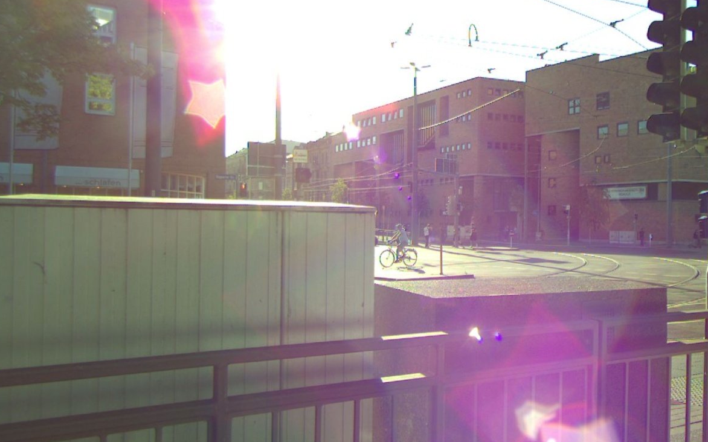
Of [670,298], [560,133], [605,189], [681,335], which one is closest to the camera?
[681,335]

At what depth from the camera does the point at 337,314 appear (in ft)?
32.8

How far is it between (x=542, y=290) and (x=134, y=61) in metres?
10.5

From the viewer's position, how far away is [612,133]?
64453 millimetres

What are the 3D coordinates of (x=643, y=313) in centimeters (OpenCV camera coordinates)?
(506, 156, 990)

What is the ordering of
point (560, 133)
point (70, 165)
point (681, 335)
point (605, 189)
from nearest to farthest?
point (681, 335)
point (70, 165)
point (605, 189)
point (560, 133)

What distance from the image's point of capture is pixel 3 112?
2526cm

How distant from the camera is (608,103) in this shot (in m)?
64.8

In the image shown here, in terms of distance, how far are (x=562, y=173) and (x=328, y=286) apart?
6311cm

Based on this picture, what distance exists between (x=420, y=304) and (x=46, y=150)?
811 inches

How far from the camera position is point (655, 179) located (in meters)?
60.2

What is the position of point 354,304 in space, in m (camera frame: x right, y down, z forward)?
(0.03, 1.52, 11.47)

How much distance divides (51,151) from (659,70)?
84.4 feet

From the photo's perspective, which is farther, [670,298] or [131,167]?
[131,167]

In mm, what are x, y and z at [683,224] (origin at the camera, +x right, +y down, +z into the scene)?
(34398, 355, 58738)

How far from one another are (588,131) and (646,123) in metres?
67.4

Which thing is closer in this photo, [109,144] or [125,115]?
[125,115]

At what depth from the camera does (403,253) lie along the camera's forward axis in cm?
2511

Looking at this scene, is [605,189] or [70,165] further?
[605,189]

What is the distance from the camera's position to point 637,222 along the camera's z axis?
6187cm

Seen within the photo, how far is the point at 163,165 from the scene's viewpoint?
27650 millimetres

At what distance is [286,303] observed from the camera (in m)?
11.4

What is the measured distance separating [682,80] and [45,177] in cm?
2592
